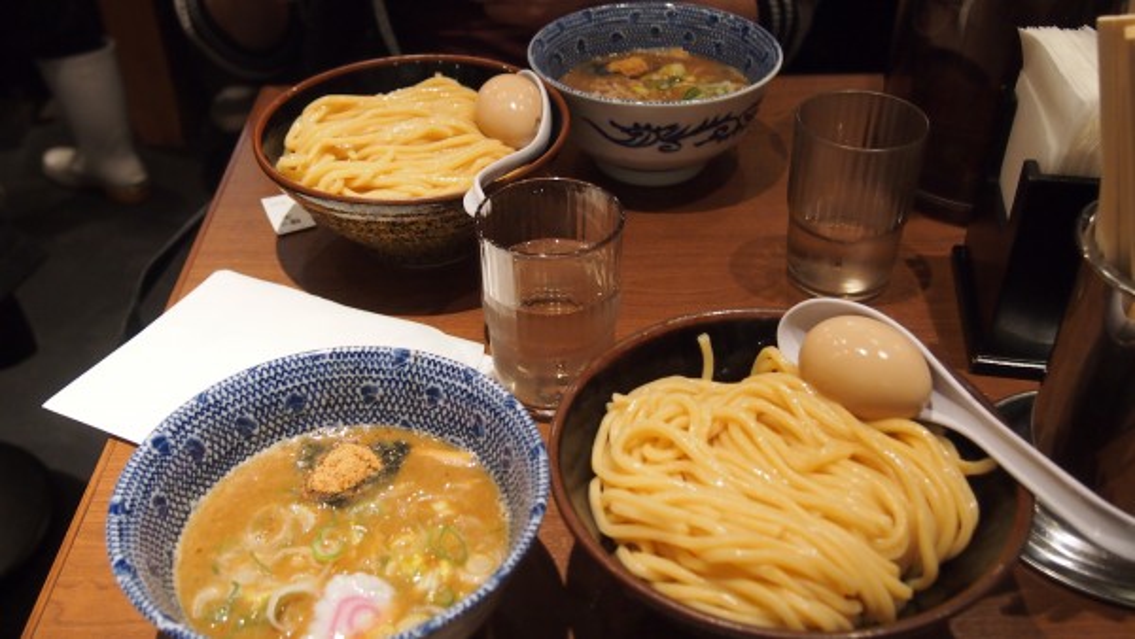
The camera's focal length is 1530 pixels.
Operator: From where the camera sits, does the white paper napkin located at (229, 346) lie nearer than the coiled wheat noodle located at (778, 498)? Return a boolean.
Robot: False
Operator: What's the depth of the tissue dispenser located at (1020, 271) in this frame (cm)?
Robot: 75.7
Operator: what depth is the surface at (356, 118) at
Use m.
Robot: 0.890
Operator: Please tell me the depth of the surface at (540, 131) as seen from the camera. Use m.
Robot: 0.843
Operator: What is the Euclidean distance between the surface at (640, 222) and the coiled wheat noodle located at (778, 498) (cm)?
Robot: 30.9
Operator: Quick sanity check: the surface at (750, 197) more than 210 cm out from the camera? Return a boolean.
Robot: False
